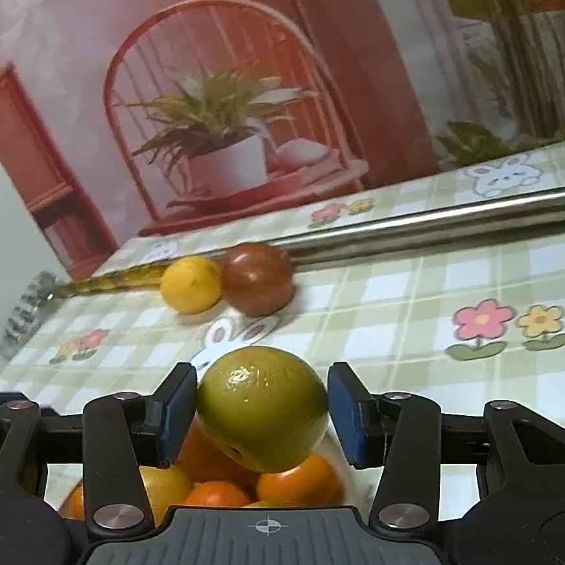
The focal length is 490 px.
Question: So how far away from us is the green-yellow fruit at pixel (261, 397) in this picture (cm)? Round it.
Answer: That's 14 centimeters.

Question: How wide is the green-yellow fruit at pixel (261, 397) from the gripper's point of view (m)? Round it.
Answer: 0.04 meters wide.

